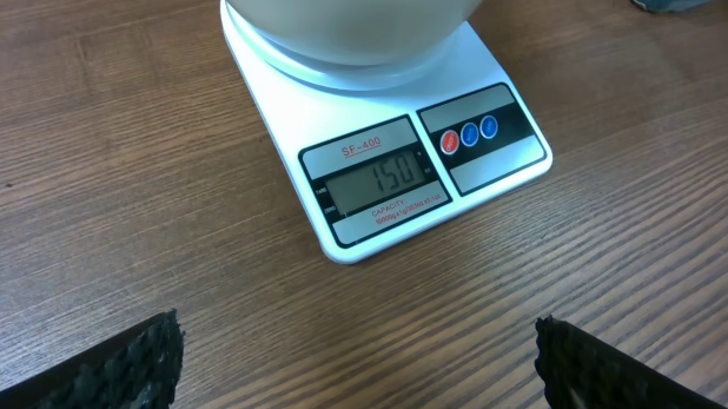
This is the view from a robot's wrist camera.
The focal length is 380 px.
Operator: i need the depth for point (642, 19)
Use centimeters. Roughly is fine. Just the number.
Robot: 33
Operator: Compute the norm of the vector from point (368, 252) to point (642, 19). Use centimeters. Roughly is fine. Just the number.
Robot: 34
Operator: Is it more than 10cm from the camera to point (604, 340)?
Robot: yes
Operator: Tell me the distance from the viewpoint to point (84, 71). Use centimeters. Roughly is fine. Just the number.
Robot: 22
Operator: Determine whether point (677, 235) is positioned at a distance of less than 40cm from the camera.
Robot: yes
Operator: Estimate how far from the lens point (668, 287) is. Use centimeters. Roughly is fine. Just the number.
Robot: 23
